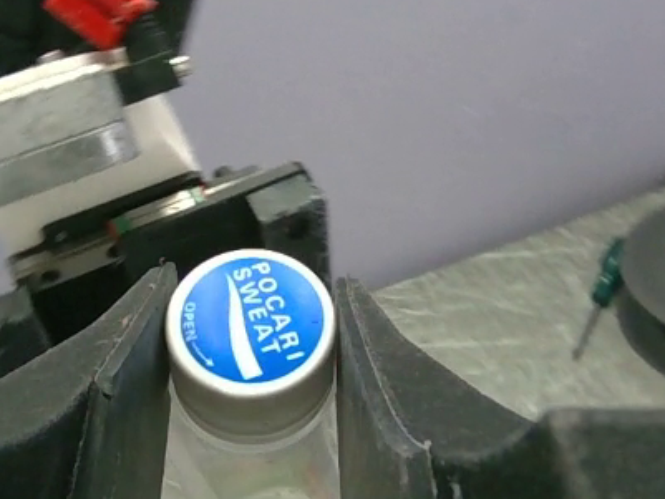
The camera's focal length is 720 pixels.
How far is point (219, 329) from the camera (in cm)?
12.1
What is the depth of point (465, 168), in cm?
77.8
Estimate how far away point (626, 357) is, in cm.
66.9
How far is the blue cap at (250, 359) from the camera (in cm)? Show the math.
Actual span ≈ 3.2 cm
Edge pixels: (250, 249), (250, 436)
Span in pixels = 436 − 249 = 187 px
Depth = focal length × actual span / span in pixels = 720 × 3.2 / 187 = 12.3 cm
